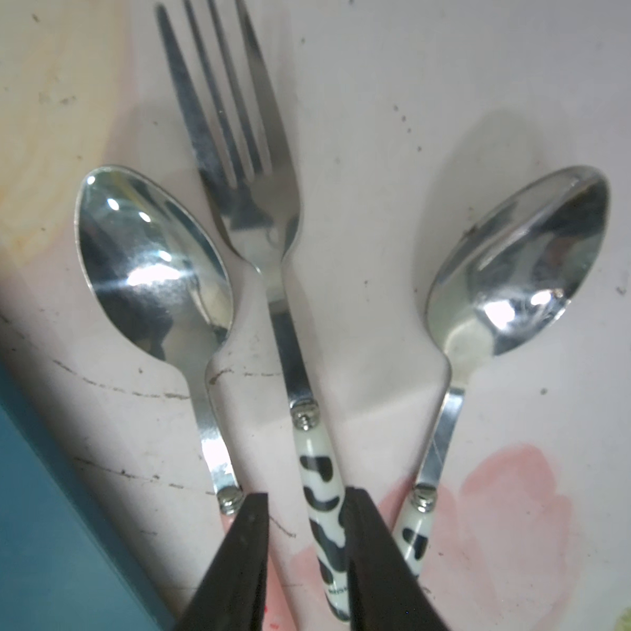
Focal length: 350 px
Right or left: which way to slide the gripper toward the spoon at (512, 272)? Compared with the jaws, the spoon at (512, 272) is off to the right.
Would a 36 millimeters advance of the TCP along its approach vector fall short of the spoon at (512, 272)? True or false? false
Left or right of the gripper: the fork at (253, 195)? To center on the fork at (253, 195), the arm must translate left.
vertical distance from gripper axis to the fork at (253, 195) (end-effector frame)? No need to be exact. The TCP, moving up or down in the tool frame to center on the fork at (253, 195), needs to go 72 millimeters up.
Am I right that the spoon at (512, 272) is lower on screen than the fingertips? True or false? False.
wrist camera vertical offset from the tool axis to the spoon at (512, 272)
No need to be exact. Relative to where the jaws point in the wrist view, the spoon at (512, 272) is 59 millimeters up.
